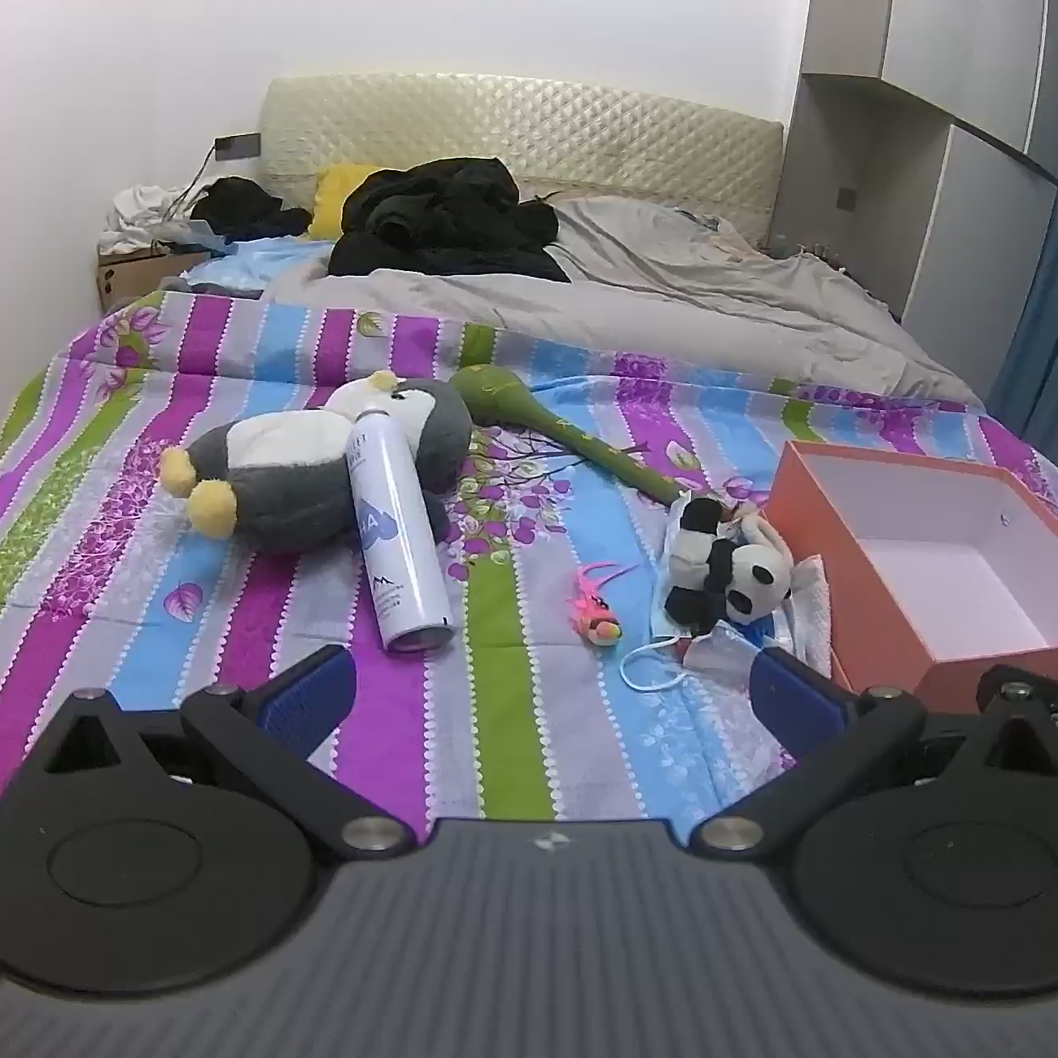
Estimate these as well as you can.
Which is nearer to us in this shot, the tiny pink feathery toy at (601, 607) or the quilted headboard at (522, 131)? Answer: the tiny pink feathery toy
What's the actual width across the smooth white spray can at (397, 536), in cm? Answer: approx. 5.9 centimeters
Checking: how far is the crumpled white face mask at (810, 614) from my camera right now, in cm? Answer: approx. 48.2 centimeters
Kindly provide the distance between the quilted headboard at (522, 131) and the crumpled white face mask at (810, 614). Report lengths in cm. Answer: approx. 189.1 centimeters
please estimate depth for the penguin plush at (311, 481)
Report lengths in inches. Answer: approx. 19.3 inches
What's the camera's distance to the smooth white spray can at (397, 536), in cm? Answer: approx. 47.1 centimeters
